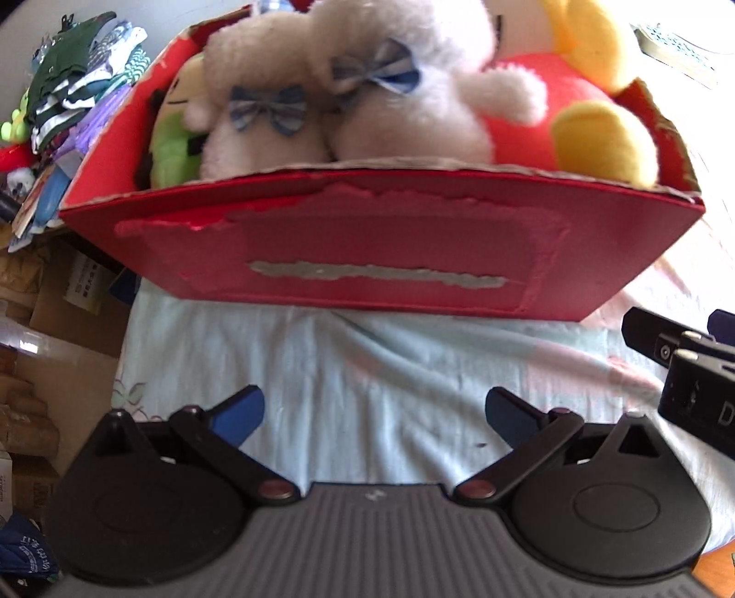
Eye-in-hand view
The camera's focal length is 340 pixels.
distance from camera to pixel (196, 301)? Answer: Around 231 millimetres.
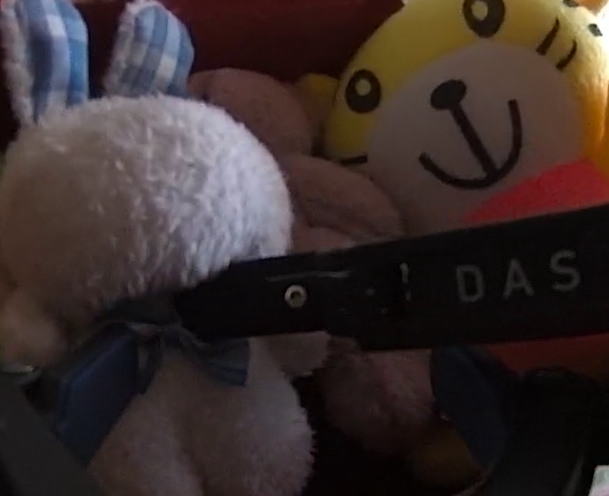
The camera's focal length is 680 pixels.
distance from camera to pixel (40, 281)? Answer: Around 146 millimetres.
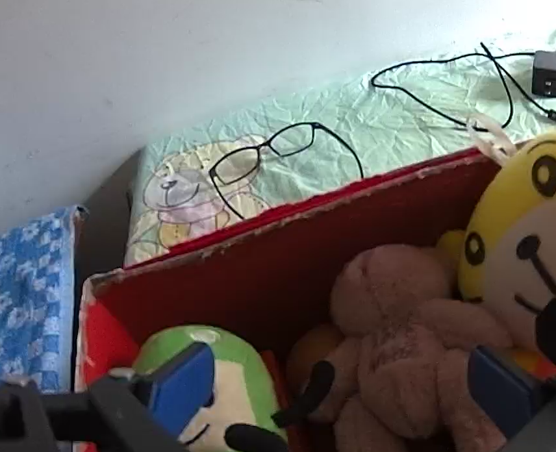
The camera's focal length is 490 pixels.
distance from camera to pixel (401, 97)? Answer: Around 573 millimetres.
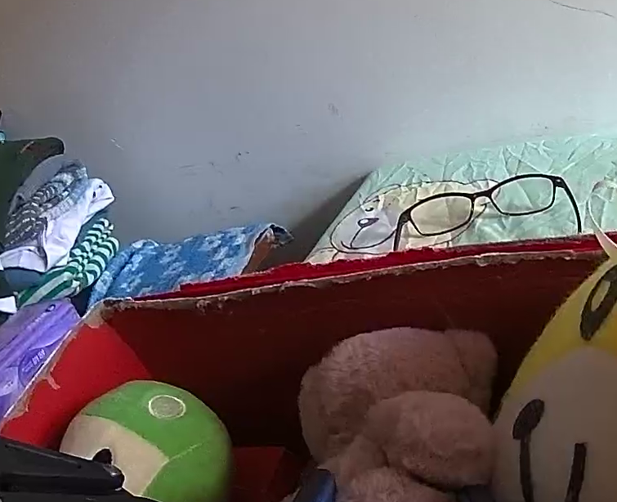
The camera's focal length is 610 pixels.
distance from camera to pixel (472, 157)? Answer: Around 598 millimetres.
